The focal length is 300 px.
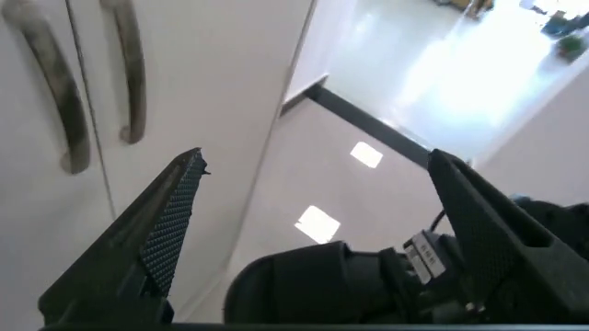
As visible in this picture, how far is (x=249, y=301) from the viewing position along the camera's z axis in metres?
0.309

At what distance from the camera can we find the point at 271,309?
0.301 metres

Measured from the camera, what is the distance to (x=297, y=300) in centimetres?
29.7

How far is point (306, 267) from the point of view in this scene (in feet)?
1.051

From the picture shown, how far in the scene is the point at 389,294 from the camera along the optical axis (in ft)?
0.942

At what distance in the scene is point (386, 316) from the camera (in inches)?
11.12
